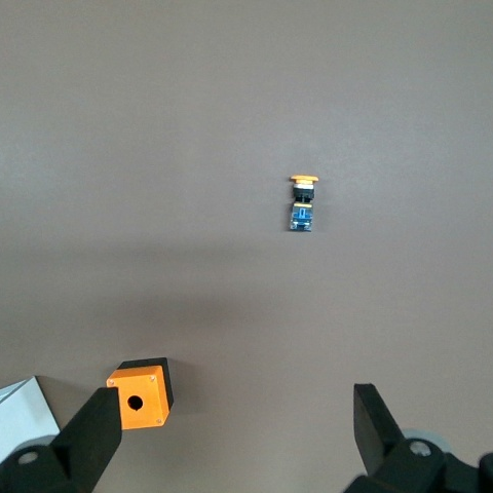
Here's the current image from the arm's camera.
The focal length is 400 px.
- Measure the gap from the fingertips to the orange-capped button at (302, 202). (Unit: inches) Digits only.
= 16.0
